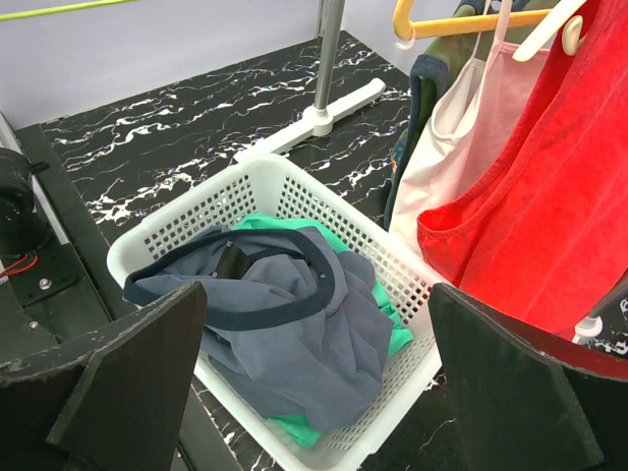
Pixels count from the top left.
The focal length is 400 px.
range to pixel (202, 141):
0.71 metres
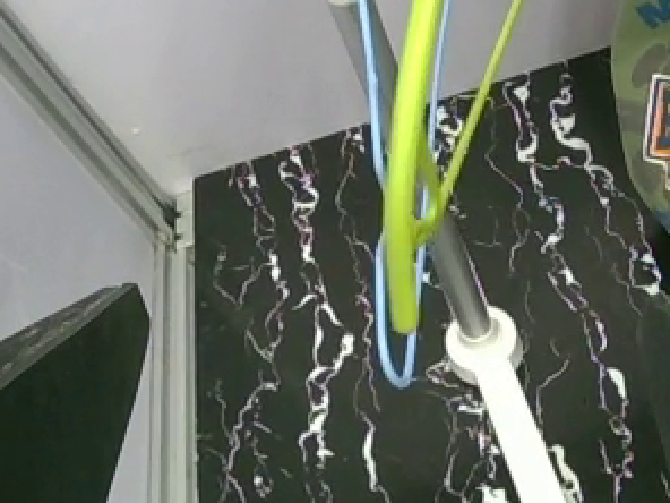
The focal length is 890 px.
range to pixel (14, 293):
0.69 metres
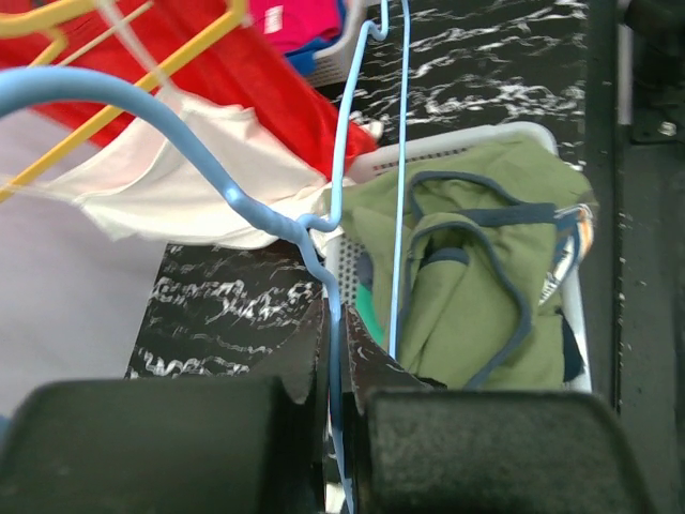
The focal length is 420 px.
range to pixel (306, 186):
0.53 metres
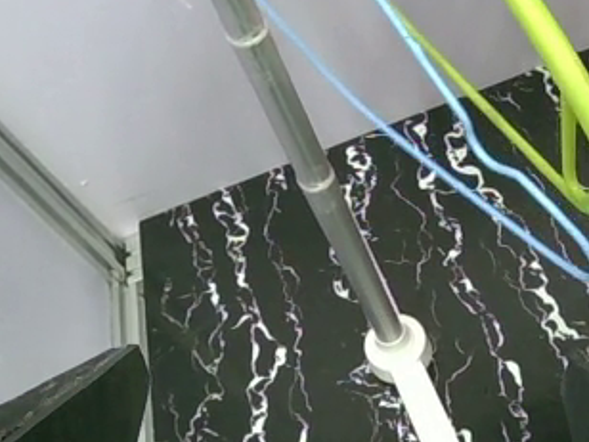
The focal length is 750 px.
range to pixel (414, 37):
0.75 metres
